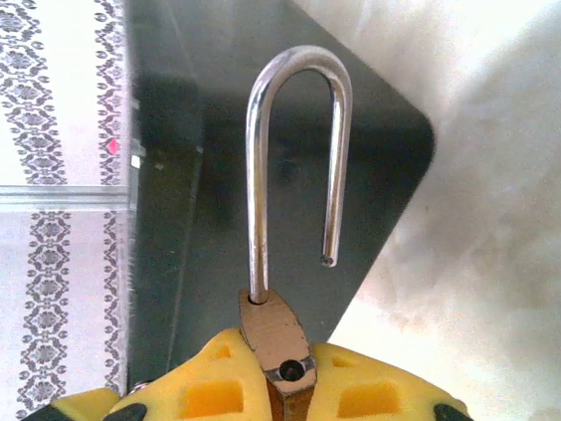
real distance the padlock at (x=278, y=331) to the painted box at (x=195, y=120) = 5 centimetres
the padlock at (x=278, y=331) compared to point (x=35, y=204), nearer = The padlock at (x=278, y=331)
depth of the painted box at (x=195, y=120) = 8 centimetres
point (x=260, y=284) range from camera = 9 centimetres
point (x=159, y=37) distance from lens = 10 centimetres
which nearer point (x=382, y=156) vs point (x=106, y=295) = Point (x=382, y=156)
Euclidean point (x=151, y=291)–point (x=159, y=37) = 7 centimetres
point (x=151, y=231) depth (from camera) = 10 centimetres
